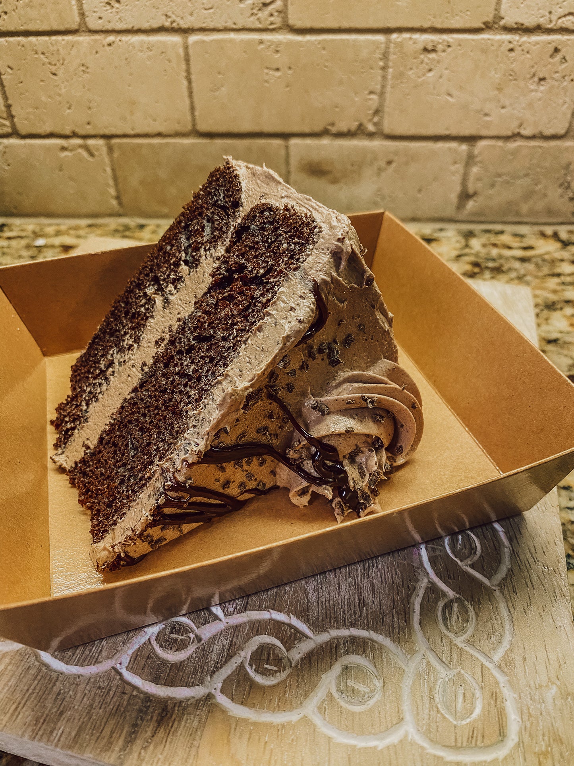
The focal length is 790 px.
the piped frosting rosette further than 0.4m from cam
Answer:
No
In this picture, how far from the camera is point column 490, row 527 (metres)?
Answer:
0.23
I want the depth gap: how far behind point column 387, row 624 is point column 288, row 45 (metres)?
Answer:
0.12
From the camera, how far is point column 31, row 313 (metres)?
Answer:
0.29
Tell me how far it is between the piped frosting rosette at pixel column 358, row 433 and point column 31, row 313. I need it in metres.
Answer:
0.14
